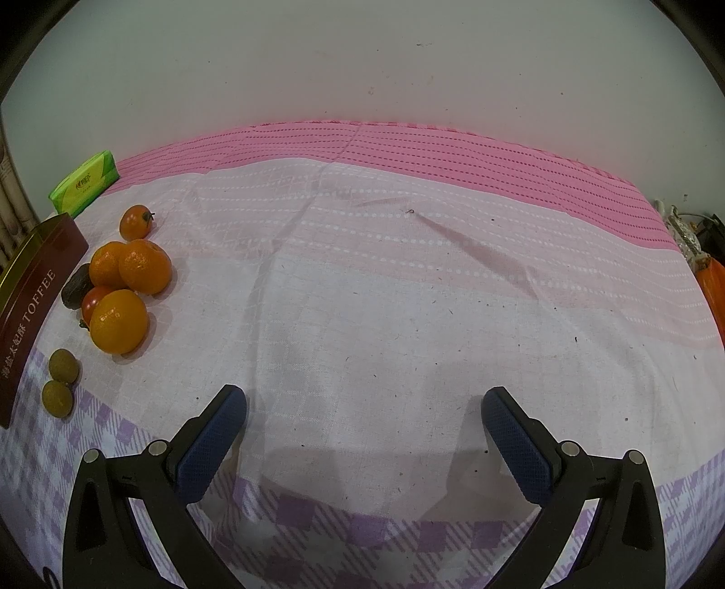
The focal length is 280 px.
[request] whats closer to the camera the spot at pixel (272,268) or the spot at pixel (325,104)
Reply in plain English.
[reply] That's the spot at pixel (272,268).
[request] Pick the nearer of the spot at pixel (572,217) and the spot at pixel (277,86). Reply in plain English.
[reply] I'd say the spot at pixel (572,217).
[request] distance camera the spot at pixel (226,213)
Give it in inches. Reply in plain English.
[reply] 7.6 inches, roughly.
[request] Identify whichever of the spot at pixel (331,276) and the spot at pixel (167,210) lies farther from the camera. Reply in plain English.
[reply] The spot at pixel (167,210) is further.
[request] how far apart the spot at pixel (226,213) and the spot at pixel (277,86)
Give it in inches. Reply in plain English.
[reply] Somewhere around 9.7 inches.
[request] how far apart the spot at pixel (325,104) and the spot at pixel (167,210)
Give it in inches. Reply in plain English.
[reply] It comes to 9.6 inches.
